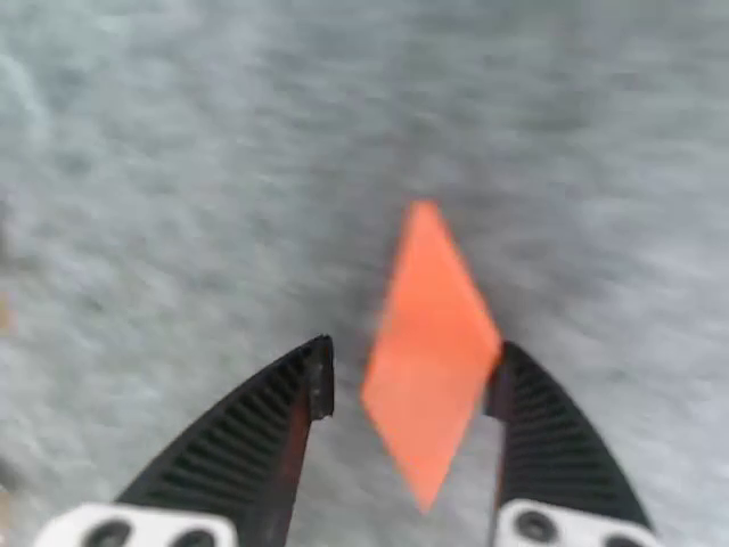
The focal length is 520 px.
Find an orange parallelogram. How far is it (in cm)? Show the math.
Location: (434, 358)
Opposite edges: (375, 342), (489, 373)
Span in the image = sqrt((489 - 375)^2 + (373 - 342)^2) = 118 px
Physical span: about 2.7 cm
Distance from the camera = focal length * physical span / span in the image = 520 * 2.7 / 118 = 11.9 cm
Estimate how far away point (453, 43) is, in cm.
10.5
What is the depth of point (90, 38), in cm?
10.3
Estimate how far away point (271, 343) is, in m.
0.130
